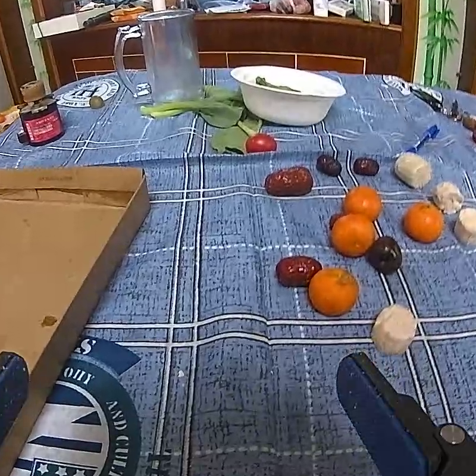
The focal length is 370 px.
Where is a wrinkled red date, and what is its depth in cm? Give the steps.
Position in the image: (296, 180)
Opposite edges: (264, 182), (313, 180)
Size in pixels = sqrt((313 - 264)**2 + (182 - 180)**2) = 49 px
Actual size ~ 4.5 cm
Distance from the camera = focal length * actual size / size in pixels = 370 * 4.5 / 49 = 34.0 cm
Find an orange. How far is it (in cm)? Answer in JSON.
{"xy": [332, 291], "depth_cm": 21.2}
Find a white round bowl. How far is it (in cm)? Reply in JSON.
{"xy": [289, 108], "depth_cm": 40.5}
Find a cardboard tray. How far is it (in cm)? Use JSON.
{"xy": [14, 263], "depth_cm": 29.0}
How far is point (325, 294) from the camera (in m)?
0.214
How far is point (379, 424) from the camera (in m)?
0.075
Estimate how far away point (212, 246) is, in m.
0.283
